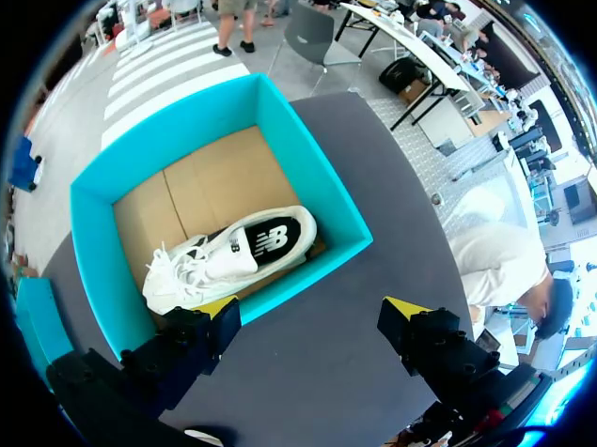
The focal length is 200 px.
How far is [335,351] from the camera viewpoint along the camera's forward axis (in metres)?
0.314

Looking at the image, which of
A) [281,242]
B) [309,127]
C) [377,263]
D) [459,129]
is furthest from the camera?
[459,129]

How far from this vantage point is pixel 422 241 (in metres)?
0.399

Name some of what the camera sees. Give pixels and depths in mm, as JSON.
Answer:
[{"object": "white shoe", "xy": [233, 255], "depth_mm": 218}]

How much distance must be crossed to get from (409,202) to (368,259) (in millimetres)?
182

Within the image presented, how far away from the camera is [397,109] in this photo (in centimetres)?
158.2

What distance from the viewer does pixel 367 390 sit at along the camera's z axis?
0.304m

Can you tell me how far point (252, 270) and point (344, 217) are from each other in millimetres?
129

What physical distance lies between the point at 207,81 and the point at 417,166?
1.987 meters

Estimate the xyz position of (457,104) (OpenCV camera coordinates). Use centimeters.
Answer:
(139.2, -109.1, 109.3)

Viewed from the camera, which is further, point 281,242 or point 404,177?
point 404,177

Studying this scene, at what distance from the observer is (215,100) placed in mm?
246

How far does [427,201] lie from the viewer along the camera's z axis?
431 mm

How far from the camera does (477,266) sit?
0.482m

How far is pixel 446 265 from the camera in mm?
406

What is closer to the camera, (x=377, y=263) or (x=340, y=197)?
(x=340, y=197)

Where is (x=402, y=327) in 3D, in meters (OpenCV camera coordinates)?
(0.050, 0.050, 0.077)

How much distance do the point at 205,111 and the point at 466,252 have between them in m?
0.889
